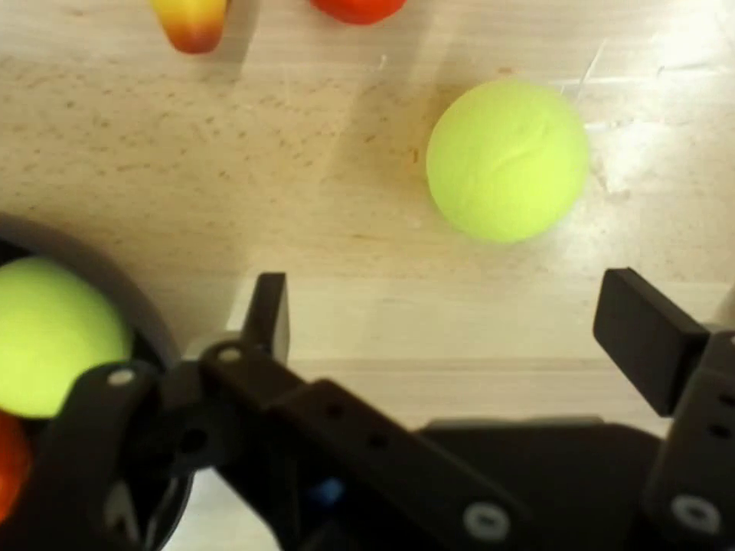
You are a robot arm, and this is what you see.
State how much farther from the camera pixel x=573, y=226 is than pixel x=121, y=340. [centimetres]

4.7cm

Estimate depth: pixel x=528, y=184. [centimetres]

19.7cm

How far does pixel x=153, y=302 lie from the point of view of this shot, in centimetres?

24.6cm

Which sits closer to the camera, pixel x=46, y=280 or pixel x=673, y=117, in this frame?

pixel x=46, y=280

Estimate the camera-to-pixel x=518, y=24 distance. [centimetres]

22.7cm

